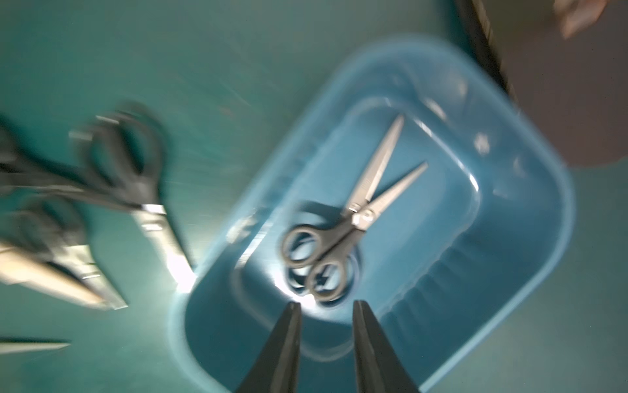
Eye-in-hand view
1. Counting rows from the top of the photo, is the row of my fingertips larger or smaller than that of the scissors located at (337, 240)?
larger
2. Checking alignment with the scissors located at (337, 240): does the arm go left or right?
right
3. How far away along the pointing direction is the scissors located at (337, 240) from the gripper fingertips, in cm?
about 8.4 centimetres
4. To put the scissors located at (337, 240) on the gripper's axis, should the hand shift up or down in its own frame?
down
